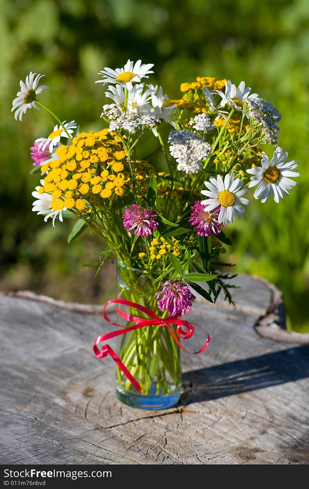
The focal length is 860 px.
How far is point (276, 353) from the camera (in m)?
1.02
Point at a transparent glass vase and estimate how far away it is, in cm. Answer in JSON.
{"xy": [145, 346], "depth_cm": 87.3}
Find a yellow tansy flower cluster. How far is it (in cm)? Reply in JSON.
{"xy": [85, 171], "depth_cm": 77.0}
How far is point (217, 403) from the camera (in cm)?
91.9
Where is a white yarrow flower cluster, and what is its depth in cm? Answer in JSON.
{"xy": [130, 120], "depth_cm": 74.3}
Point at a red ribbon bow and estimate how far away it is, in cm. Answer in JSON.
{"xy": [142, 324], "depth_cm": 85.2}
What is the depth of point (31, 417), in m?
0.88
